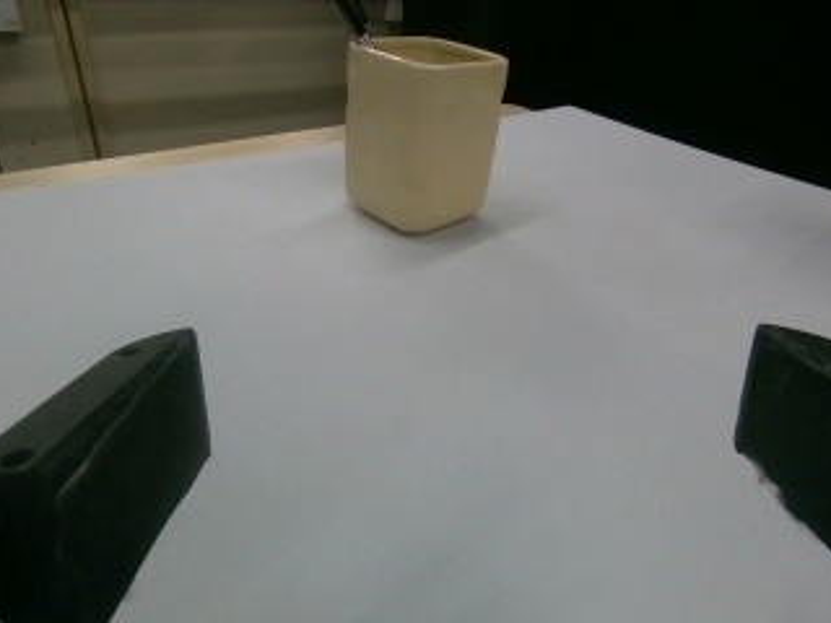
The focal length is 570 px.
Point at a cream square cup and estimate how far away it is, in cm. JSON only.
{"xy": [424, 84], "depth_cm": 32.1}
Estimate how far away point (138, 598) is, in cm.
16.8
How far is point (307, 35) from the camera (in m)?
1.580
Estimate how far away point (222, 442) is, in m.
0.221
